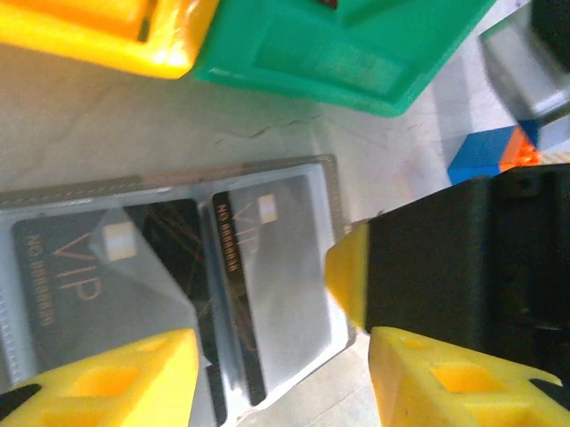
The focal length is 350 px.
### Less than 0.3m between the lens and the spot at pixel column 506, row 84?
yep

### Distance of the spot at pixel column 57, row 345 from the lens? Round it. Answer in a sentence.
From where the picture was taken, the spot at pixel column 57, row 345 is about 0.10m away.

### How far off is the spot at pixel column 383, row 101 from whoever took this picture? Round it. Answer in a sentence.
The z-distance from the camera to the spot at pixel column 383, row 101 is 0.16m.

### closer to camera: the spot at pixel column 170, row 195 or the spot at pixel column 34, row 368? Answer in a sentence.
Looking at the spot at pixel column 170, row 195 and the spot at pixel column 34, row 368, what sits nearer the lens is the spot at pixel column 34, row 368.

